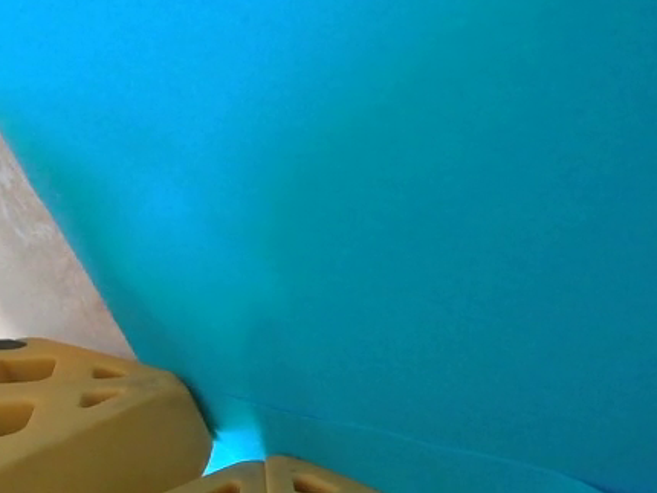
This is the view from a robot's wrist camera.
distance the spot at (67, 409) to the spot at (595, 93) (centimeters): 8
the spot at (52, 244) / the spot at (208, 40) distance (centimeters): 6
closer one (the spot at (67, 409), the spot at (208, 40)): spot at (208, 40)
